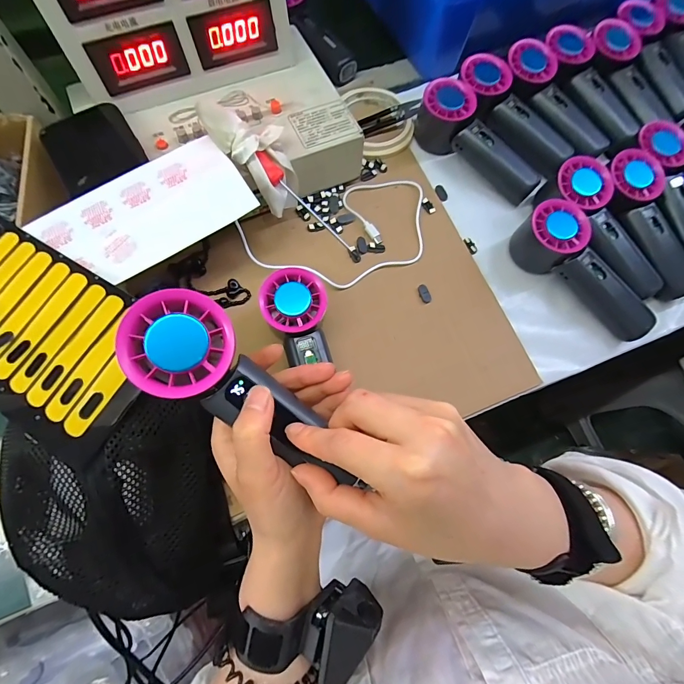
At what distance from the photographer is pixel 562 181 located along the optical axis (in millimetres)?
378

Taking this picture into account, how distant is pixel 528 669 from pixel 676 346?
2.229 ft

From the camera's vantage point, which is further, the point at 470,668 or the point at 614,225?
the point at 614,225

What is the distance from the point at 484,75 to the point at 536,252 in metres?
0.205

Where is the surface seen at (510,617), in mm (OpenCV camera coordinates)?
(111, 181, 246)

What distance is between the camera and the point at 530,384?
366 mm

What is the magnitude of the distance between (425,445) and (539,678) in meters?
0.165

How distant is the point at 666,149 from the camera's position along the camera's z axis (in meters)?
0.394

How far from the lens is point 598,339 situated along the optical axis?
38.0 cm

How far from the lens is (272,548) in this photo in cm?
21.9

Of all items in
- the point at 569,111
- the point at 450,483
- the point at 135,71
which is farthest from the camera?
the point at 569,111

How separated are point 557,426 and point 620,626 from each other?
0.888m

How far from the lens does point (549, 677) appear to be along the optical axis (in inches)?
8.03

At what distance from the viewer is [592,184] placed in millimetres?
375

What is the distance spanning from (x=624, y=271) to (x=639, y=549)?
0.854 feet

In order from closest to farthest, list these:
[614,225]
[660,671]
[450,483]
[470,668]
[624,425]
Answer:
1. [450,483]
2. [660,671]
3. [470,668]
4. [614,225]
5. [624,425]

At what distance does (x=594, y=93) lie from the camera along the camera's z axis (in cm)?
43.7

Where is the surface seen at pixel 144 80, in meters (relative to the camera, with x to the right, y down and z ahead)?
(-0.185, -0.246, 0.352)

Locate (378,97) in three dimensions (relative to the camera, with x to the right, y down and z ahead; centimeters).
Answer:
(4.4, -29.8, 45.5)

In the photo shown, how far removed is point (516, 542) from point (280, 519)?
0.126m

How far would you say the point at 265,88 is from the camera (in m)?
0.379

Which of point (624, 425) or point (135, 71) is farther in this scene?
point (624, 425)

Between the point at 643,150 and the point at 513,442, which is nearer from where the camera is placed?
the point at 643,150
